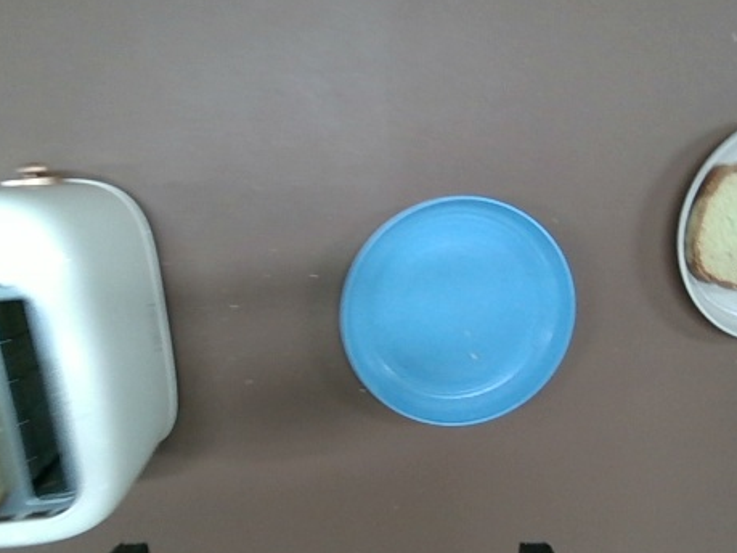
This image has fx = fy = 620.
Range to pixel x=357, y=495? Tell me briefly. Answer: About 57.2 centimeters from the camera.
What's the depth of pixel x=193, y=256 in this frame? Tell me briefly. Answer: 52.3 centimeters from the camera.
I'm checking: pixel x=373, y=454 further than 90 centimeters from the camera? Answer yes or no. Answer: no
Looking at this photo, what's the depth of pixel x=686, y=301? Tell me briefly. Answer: 56.0 centimeters.
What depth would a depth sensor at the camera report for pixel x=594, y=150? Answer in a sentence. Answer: I'd estimate 53.1 centimeters.
